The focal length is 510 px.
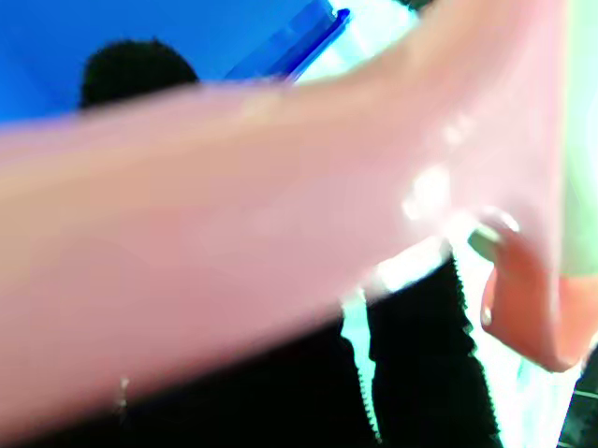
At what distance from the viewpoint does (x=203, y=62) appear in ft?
0.806

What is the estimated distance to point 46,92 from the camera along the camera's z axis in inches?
8.13

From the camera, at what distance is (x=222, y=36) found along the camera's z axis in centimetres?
25.2

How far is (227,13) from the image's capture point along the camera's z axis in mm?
255

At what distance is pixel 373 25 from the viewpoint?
734 mm

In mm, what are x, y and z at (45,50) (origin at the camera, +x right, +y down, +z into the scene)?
(-98, -68, 205)

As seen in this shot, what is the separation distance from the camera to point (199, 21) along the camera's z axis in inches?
9.65

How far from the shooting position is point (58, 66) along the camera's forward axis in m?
0.207

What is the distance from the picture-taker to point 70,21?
20.9cm

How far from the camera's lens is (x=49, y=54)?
0.673 feet
